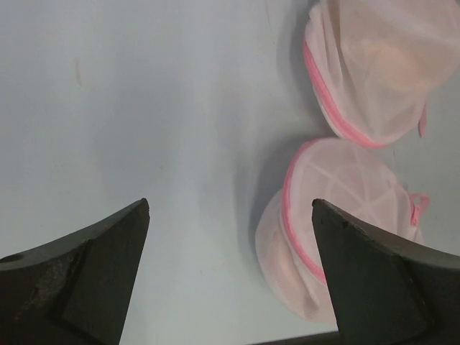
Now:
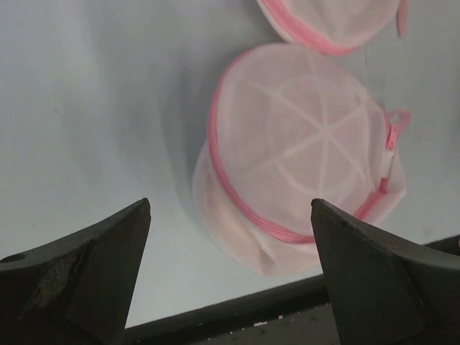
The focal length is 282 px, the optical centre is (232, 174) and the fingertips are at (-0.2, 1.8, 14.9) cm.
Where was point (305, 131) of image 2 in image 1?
[352, 205]
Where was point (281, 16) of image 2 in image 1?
[336, 119]
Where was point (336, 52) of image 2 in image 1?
[374, 147]
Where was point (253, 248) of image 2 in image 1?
[299, 292]
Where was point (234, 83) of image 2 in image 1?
[303, 166]
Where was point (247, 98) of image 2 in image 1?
[312, 177]
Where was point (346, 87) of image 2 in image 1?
[381, 173]
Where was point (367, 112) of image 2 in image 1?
[396, 193]
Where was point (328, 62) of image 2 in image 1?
[368, 154]
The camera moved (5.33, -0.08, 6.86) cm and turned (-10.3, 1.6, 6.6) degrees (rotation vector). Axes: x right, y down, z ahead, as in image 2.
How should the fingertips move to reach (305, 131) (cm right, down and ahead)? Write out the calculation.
Same point in image 1: (352, 205)
Lens distortion: small
With the camera's turn undone = (352, 205) rotated by (10.3, -1.6, -6.6) degrees = (343, 141)
Parallax in x = 343 - 305 = 38 px
Pixels from centre = 343 - 232 = 111 px
Depth = (focal length × move right - pixels from centre × move ahead) / parallax = (282 × 5.33 - 111 × 6.86) / 38 = (1503.06 - 761.46) / 38 = 741.6 / 38 = 19.5 cm
Right of the camera = (x - centre x) × depth / focal length = (305 - 232) × 19.5 / 282 = 5.0 cm
Down from the camera = (y - centre y) × depth / focal length = (131 - 174) × 19.5 / 282 = -3.0 cm
From the fingertips = (right, down, depth) - fingertips = (5.0, -3.0, 19.5) - (-0.2, 1.8, 14.9) = (5.2, -4.8, 4.6) cm
Between the fingers? no
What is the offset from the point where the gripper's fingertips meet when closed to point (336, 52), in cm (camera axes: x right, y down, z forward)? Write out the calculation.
Same point in image 1: (374, 147)
Lens distortion: small
With the camera's turn undone = (374, 147) rotated by (10.3, -1.6, -6.6) degrees = (363, 79)
Parallax in x = 363 - 336 = 27 px
Pixels from centre = 363 - 232 = 131 px
Depth = (focal length × move right - pixels from centre × move ahead) / parallax = (282 × 5.33 - 131 × 6.86) / 27 = (1503.06 - 898.66) / 27 = 604.4 / 27 = 22.4 cm
Right of the camera ≈ 8.3 cm
Down from the camera ≈ -9.8 cm
From the fingertips = (right, down, depth) - fingertips = (8.3, -9.8, 22.4) - (-0.2, 1.8, 14.9) = (8.5, -11.6, 7.5) cm
Between the fingers? no
